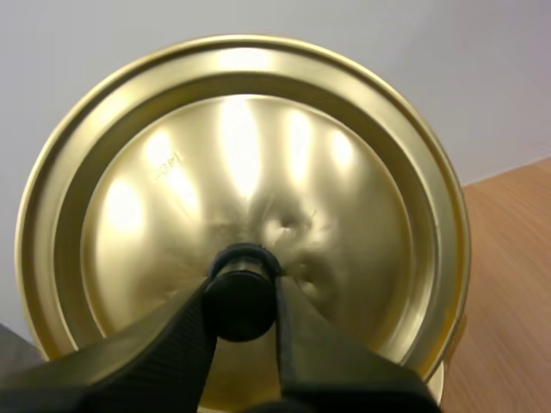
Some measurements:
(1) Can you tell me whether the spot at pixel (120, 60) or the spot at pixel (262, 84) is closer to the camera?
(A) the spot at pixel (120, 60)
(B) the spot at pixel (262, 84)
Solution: (B)
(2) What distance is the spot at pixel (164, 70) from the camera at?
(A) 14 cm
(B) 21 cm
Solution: (A)
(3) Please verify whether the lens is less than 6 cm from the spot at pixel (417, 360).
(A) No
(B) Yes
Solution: (A)
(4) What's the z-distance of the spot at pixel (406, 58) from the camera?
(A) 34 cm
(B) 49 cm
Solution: (A)
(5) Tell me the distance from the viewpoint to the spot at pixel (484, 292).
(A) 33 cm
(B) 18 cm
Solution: (A)
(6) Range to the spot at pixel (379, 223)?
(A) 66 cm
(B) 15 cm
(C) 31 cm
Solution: (B)
